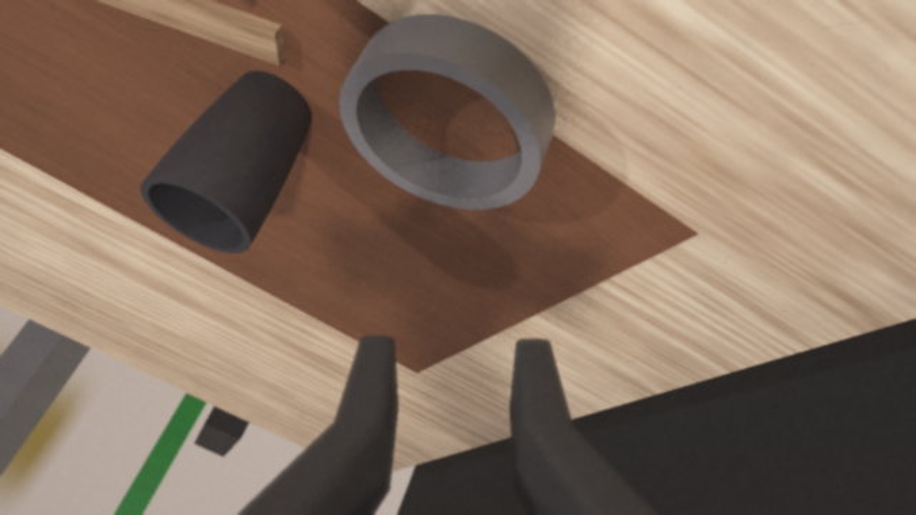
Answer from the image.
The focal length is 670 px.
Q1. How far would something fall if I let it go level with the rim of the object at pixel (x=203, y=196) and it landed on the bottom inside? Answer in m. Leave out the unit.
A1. 0.07

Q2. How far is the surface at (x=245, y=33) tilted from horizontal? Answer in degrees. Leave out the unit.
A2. 0

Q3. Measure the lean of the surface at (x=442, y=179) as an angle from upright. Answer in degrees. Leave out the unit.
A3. 0

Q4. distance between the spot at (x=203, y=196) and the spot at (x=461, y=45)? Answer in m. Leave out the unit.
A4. 0.13

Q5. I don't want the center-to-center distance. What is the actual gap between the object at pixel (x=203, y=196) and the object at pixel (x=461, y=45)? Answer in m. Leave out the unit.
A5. 0.03

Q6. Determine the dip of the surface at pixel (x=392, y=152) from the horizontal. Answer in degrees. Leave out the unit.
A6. 90

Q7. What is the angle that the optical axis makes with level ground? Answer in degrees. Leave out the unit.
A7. 30

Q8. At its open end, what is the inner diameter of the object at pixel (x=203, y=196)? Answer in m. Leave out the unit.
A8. 0.05

